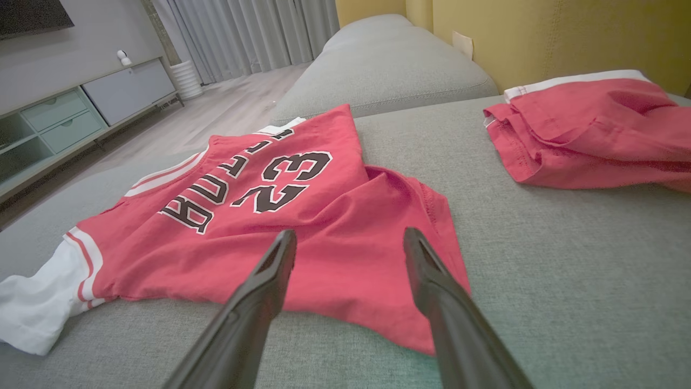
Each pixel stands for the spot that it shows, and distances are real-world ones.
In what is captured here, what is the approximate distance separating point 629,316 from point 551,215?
76mm

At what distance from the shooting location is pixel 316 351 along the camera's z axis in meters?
0.151

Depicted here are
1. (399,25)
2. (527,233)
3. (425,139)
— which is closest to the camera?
(527,233)

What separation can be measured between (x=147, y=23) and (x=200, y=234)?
388.1cm

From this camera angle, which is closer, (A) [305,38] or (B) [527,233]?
(B) [527,233]

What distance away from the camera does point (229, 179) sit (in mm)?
269

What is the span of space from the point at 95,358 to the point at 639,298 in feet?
1.121

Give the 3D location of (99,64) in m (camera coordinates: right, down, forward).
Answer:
(-2.209, -1.360, 2.261)

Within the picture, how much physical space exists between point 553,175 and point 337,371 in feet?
0.653

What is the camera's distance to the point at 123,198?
0.317 m

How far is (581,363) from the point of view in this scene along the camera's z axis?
12.2 centimetres

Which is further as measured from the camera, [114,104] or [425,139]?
[114,104]

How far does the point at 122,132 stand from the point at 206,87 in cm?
139.7

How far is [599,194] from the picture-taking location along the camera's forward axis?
0.619 ft

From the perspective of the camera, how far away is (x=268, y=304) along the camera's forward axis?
0.079 meters

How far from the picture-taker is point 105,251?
24.8 centimetres

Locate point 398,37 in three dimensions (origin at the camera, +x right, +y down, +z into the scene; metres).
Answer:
(0.210, -0.714, 1.049)

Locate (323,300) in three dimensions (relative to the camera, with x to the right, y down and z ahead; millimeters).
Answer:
(-13, 50, 159)

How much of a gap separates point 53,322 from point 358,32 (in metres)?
1.856

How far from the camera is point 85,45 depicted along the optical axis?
2143mm

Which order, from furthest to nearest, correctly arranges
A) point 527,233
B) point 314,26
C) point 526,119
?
point 314,26, point 526,119, point 527,233

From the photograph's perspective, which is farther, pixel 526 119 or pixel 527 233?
pixel 526 119

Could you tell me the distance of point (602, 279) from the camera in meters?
0.146
